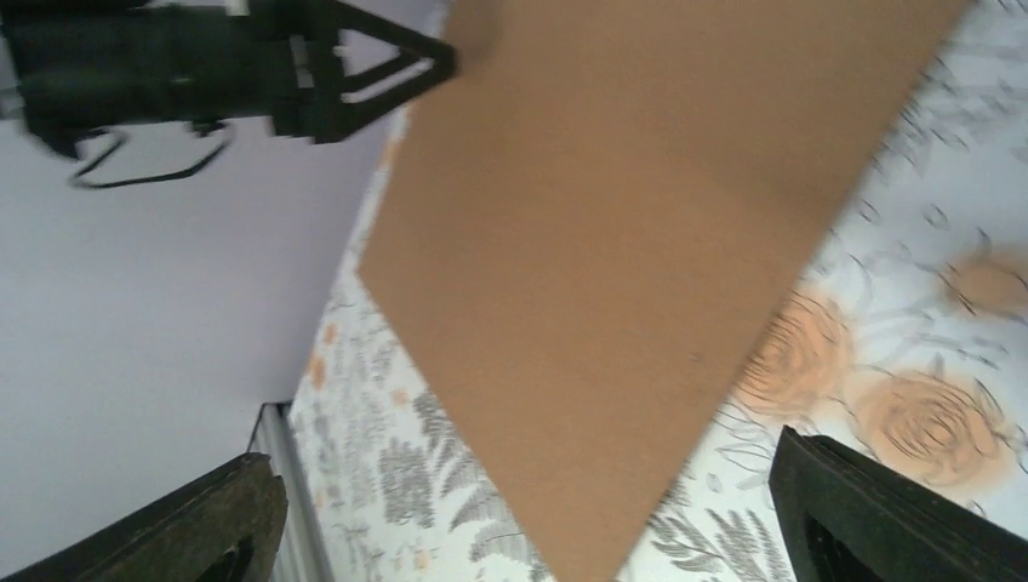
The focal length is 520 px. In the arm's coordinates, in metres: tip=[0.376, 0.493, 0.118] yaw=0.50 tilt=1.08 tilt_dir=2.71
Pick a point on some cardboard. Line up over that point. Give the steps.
Cardboard: at (630, 218)
Where the gripper would land: (773, 479)
Gap right in the image ~ -0.040 m
Gap up in the image ~ 0.100 m
Image right, in the arm's axes = (cos(yaw), sin(yaw)) = (cos(0.50), sin(0.50)) = (0.878, 0.479)
Image up, in the arm's axes = (-sin(yaw), cos(yaw)) = (-0.479, 0.878)
Move = gap right * image right + gap up * image up = -0.040 * (0.878, 0.479) + 0.100 * (-0.479, 0.878) = (-0.083, 0.069) m
Target = tip + move = (0.376, 0.493) + (-0.083, 0.069) = (0.293, 0.562) m
Length of the move = sqrt((-0.083)**2 + 0.069**2) = 0.108 m
Lined up before moving (within 0.02 m)? 0.108 >= 0.02, so no
